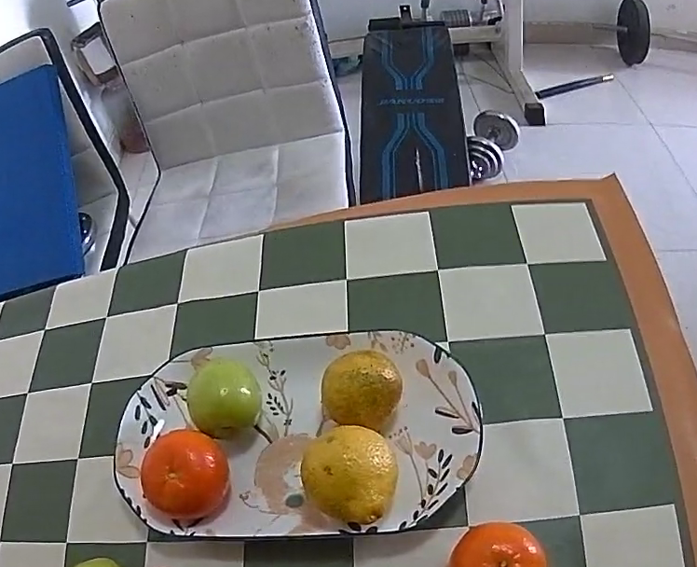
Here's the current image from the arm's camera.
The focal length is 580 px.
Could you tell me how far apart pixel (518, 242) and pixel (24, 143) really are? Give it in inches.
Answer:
36.2 inches
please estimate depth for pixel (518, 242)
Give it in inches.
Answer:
19.9 inches
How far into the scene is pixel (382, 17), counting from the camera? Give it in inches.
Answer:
80.2 inches
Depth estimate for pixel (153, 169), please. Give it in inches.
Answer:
50.5 inches
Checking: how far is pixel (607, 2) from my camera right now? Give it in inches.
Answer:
78.1 inches
